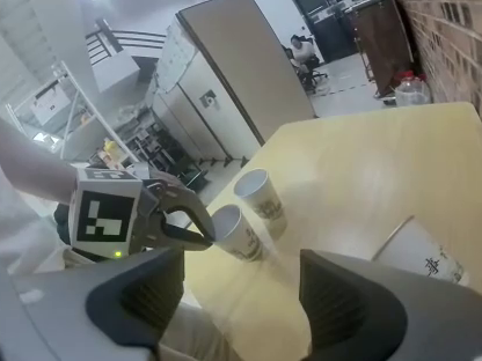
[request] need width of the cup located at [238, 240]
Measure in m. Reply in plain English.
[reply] The cup located at [238, 240] has a width of 0.057 metres.
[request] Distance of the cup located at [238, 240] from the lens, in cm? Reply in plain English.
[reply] Seen from the camera, the cup located at [238, 240] lies at a depth of 25.2 centimetres.
